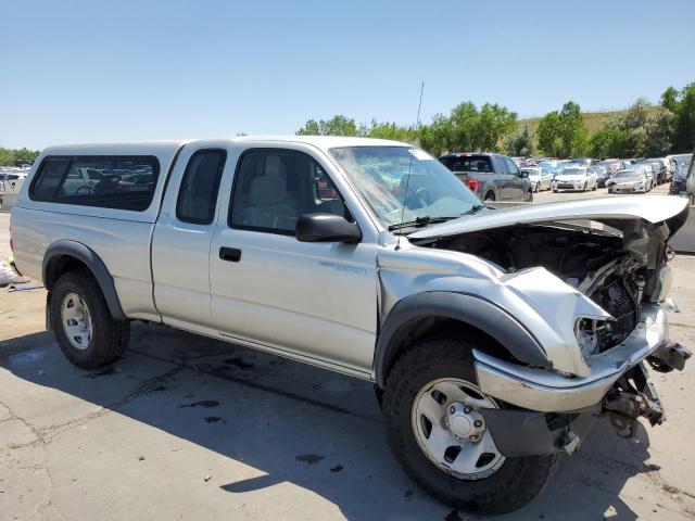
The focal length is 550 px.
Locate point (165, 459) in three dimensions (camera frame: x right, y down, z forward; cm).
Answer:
(-112, 123, 340)

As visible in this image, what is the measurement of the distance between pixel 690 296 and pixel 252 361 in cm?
553

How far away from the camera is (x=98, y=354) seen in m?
4.68

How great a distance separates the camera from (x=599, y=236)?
3793 millimetres

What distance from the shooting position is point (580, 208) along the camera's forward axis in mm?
2770

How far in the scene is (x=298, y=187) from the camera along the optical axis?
361 centimetres

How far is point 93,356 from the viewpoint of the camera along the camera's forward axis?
470 cm

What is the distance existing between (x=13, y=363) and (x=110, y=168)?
2.09m

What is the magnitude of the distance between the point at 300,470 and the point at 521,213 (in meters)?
1.94

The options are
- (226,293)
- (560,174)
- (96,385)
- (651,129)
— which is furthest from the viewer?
(651,129)

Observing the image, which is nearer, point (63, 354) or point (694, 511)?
point (694, 511)

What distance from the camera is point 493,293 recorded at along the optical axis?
103 inches

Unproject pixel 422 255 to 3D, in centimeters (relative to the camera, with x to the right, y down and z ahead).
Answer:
(40, -3, 292)

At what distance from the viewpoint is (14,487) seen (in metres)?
3.12

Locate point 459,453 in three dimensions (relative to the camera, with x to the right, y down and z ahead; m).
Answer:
(0.58, 0.99, 2.85)

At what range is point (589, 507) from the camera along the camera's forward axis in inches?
113

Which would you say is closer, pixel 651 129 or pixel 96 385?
pixel 96 385

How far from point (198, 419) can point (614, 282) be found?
292 cm

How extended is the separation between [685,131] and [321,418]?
81.2 m

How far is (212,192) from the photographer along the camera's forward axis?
3912 mm

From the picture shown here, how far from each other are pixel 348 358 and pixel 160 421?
5.18ft

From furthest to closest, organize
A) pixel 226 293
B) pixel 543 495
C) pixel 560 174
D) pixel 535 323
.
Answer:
pixel 560 174 → pixel 226 293 → pixel 543 495 → pixel 535 323

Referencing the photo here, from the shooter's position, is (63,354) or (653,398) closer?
(653,398)
